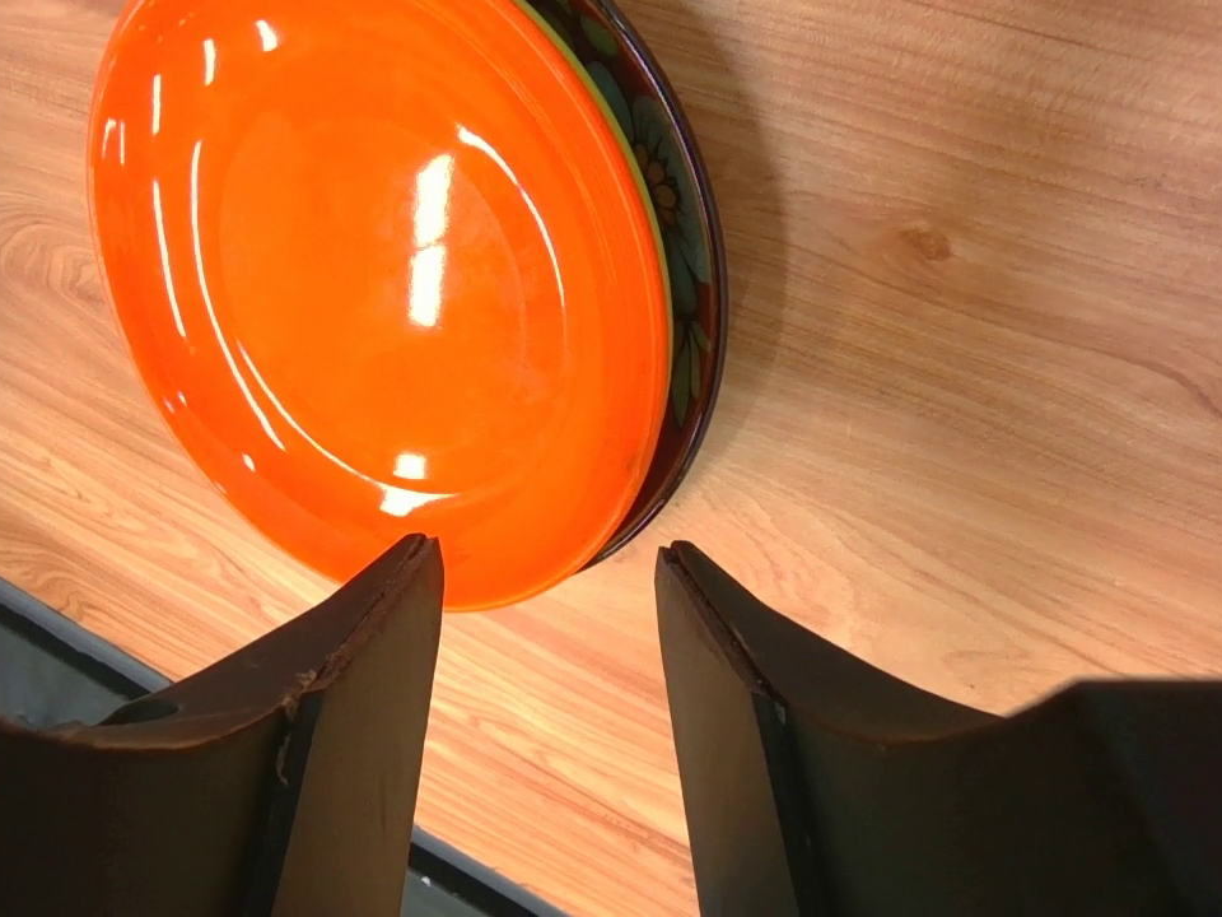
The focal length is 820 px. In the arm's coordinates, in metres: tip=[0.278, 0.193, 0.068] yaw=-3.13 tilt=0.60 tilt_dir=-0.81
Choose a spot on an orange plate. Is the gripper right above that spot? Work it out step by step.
Orange plate: at (373, 287)
Going straight down, the gripper lands at: (590, 494)
Gap right in the image ≈ -0.062 m
Gap up in the image ≈ 0.033 m
Image right, in the arm's axes = (cos(yaw), sin(yaw)) = (cos(-3.13), sin(-3.13)) = (-1.000, -0.012)
Image up, in the arm's axes = (-sin(yaw), cos(yaw)) = (0.012, -1.000)
Move = gap right * image right + gap up * image up = -0.062 * (-1.000, -0.012) + 0.033 * (0.012, -1.000) = (0.062, -0.032) m
New position = tip + move = (0.278, 0.193) + (0.062, -0.032) = (0.340, 0.161) m
Length of the move = sqrt(0.062^2 + (-0.032)^2) = 0.070 m
Lined up (within 0.02 m)? 0.070 >= 0.02, so no
